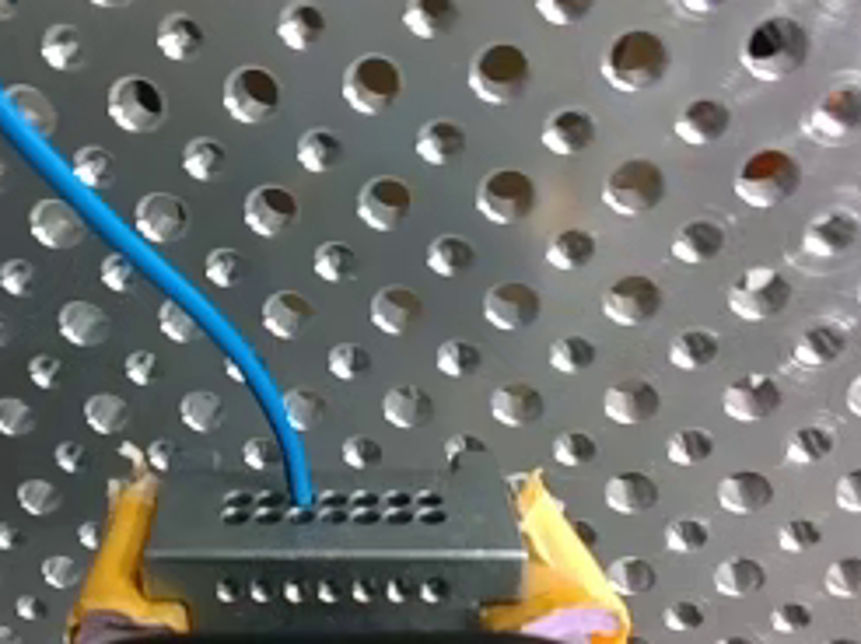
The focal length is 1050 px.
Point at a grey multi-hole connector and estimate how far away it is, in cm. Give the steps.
Location: (390, 558)
Edges: (148, 550), (519, 545)
Span in pixels = sqrt((519 - 148)^2 + (550 - 545)^2) = 371 px
True span ≈ 4.0 cm
Distance = focal length * true span / span in pixels = 1050 * 4.0 / 371 = 11.3 cm
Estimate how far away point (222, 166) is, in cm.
18.3
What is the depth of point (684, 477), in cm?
19.7
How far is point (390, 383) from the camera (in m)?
0.197
